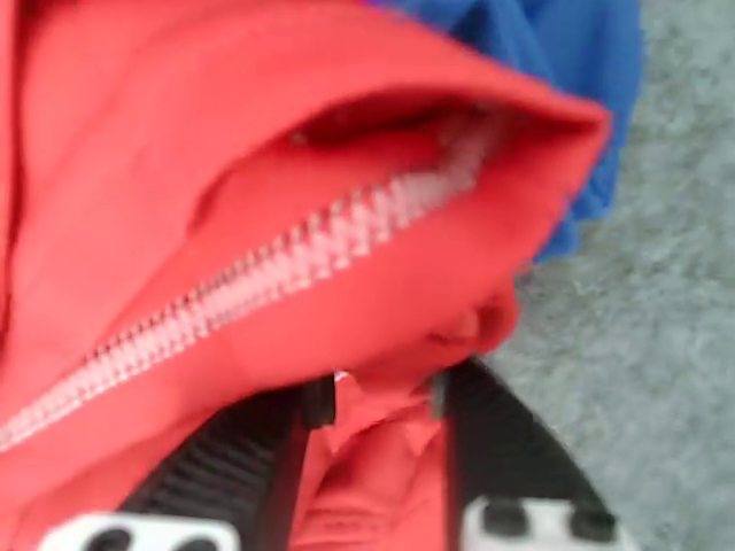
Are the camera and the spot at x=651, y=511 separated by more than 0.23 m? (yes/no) no
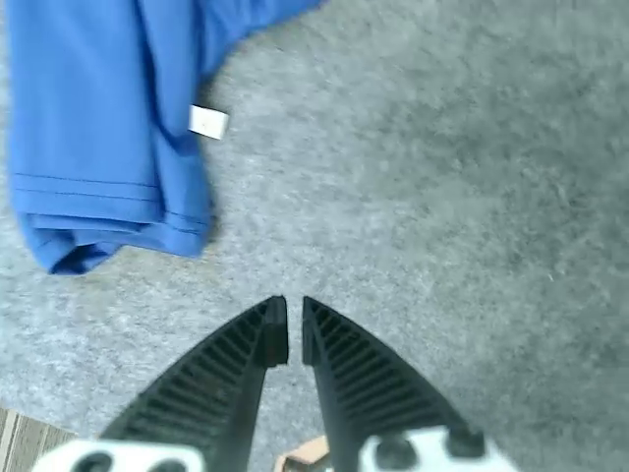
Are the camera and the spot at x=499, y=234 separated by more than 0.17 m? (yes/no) yes
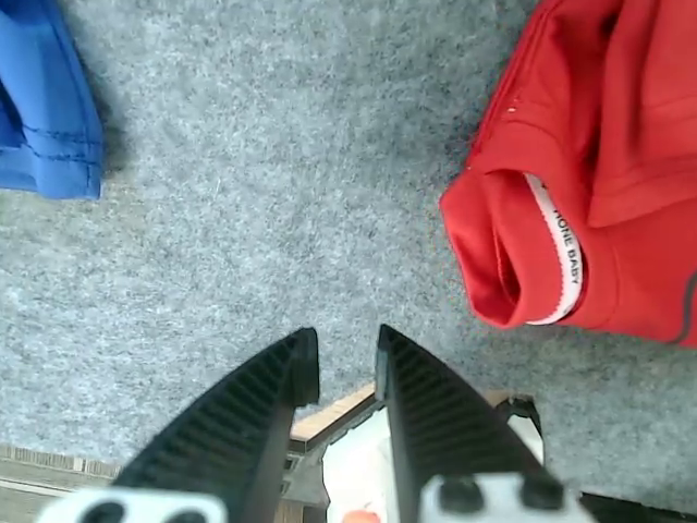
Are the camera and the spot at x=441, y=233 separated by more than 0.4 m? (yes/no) no
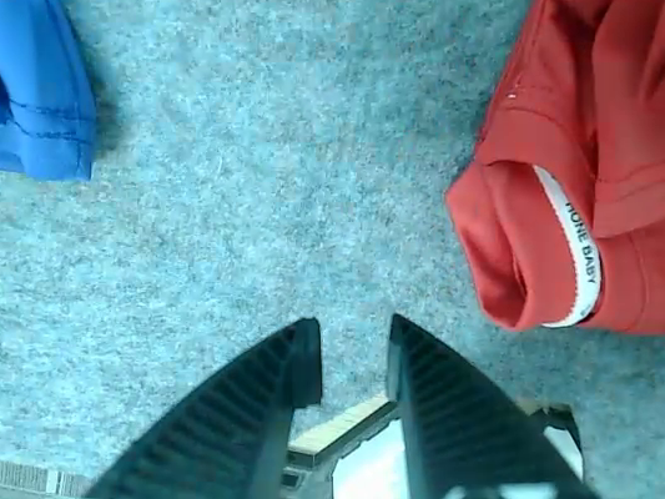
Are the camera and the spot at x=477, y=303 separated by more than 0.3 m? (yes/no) no
